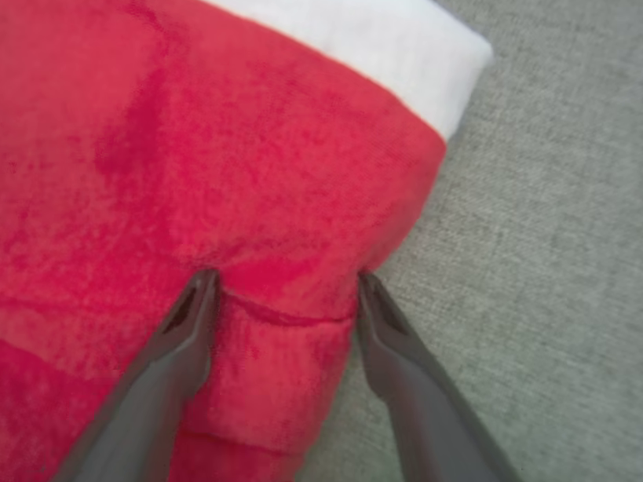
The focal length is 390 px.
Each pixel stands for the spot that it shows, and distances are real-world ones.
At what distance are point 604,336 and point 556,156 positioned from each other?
4.5cm

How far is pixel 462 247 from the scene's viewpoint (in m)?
0.103

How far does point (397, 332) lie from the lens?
0.277 ft

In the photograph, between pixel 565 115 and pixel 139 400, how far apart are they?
0.121 meters

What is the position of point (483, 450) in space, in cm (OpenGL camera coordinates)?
(2.5, -3.3, -6.3)

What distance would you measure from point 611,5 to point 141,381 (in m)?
0.154

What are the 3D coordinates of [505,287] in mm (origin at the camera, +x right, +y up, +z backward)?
(44, -11, -100)

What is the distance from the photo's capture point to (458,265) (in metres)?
0.102

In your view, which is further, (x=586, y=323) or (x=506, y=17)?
(x=506, y=17)

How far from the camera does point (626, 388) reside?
9.3cm

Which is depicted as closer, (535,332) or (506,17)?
(535,332)

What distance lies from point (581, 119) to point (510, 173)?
0.92 inches

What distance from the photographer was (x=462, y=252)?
102 millimetres

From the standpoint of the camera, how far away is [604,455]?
0.298ft

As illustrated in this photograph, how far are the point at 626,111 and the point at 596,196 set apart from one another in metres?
0.025

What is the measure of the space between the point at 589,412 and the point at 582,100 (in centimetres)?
7.8

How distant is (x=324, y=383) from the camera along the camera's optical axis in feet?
0.303

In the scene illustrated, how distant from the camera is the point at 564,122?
10.8cm

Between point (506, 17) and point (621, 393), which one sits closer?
point (621, 393)

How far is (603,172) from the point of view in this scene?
10.4cm

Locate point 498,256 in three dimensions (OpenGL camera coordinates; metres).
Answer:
(0.043, -0.004, -0.102)
